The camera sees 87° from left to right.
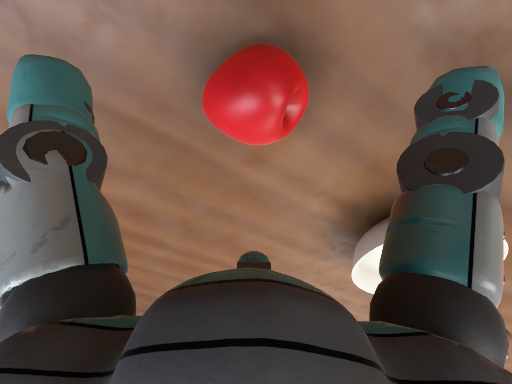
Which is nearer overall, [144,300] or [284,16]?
[284,16]

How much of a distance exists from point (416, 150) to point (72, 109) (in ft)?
0.33

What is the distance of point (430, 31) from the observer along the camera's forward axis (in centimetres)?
17.2

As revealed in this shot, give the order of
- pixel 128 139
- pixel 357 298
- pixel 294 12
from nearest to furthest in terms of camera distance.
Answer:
pixel 294 12 → pixel 128 139 → pixel 357 298

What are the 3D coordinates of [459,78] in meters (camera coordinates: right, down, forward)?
(0.064, -0.036, 0.085)

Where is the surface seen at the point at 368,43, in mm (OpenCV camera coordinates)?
(74, -97, 178)

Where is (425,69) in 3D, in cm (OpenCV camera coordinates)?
(11.8, -8.6, 18.9)

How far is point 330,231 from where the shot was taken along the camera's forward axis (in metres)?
0.33

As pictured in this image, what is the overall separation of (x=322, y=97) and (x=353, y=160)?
0.07 metres

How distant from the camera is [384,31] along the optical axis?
0.565 ft

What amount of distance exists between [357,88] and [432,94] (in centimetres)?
12.2

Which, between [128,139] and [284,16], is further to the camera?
[128,139]

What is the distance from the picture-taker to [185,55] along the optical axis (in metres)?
0.18

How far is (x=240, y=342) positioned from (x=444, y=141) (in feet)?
0.25

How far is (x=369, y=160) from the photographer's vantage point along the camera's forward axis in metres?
0.25

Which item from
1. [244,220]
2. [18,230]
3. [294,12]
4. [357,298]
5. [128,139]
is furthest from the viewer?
[357,298]

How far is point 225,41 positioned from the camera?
17.8cm

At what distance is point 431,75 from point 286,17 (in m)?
0.11

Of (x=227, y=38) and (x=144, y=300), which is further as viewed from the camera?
(x=144, y=300)

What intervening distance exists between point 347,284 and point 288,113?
0.35m

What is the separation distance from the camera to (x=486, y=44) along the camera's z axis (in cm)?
17.7

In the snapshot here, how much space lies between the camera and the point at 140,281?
0.44 meters

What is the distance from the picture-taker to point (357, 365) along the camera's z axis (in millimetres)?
31
